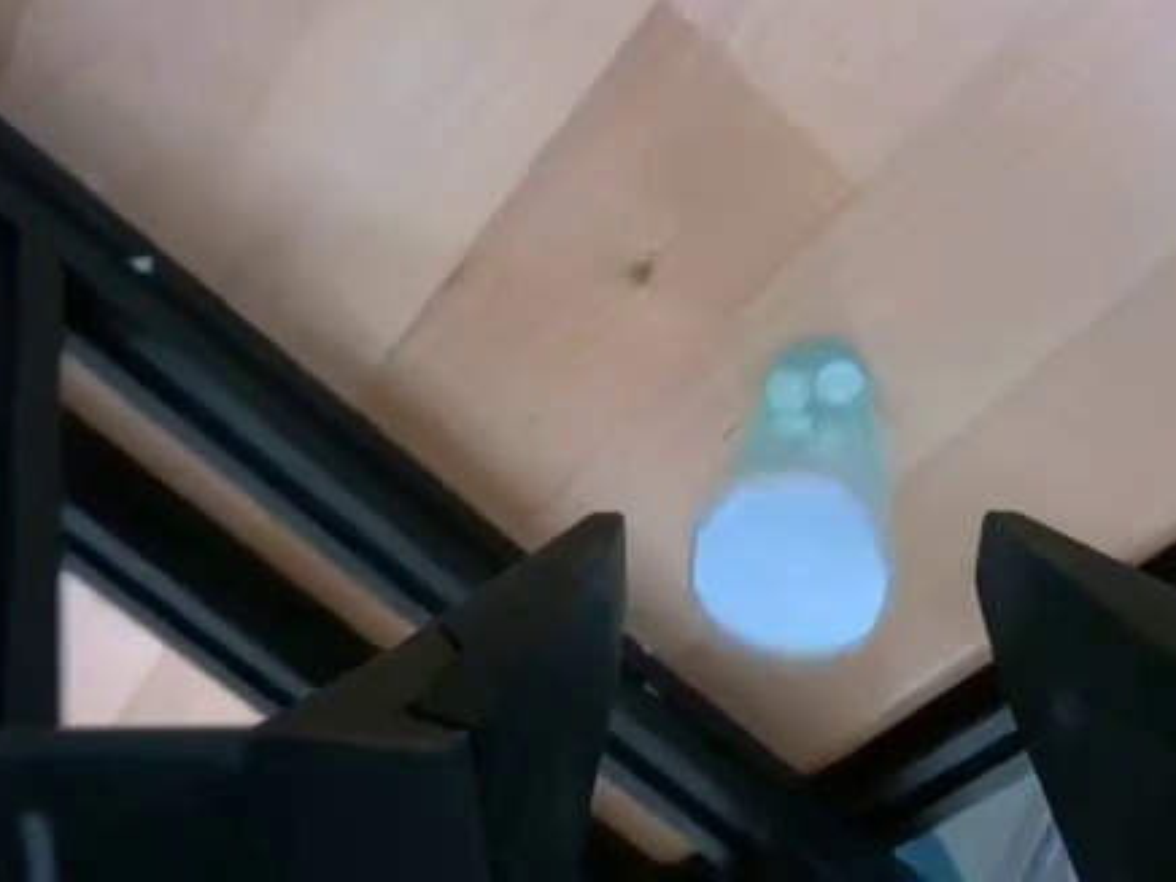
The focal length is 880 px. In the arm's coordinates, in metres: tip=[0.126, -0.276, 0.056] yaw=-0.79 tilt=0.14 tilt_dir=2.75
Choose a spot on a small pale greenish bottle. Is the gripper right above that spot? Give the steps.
Small pale greenish bottle: pixel (794, 548)
Going straight down, the gripper lands at: (793, 510)
Gap right in the image: about 0.000 m
Gap up in the image: about -0.006 m
Image right, in the arm's axes = (cos(yaw), sin(yaw)) = (cos(-0.79), sin(-0.79)) = (0.704, -0.710)
Image up, in the arm's axes = (-sin(yaw), cos(yaw)) = (0.710, 0.704)
Move = gap right * image right + gap up * image up = 0.000 * (0.704, -0.710) + (-0.006) * (0.710, 0.704) = (-0.004, -0.004) m
New position = tip + move = (0.126, -0.276) + (-0.004, -0.004) = (0.122, -0.280) m
Length of the move = sqrt((-0.004)^2 + (-0.004)^2) = 0.006 m
Lined up (within 0.02 m)? 0.006 < 0.02, so yes
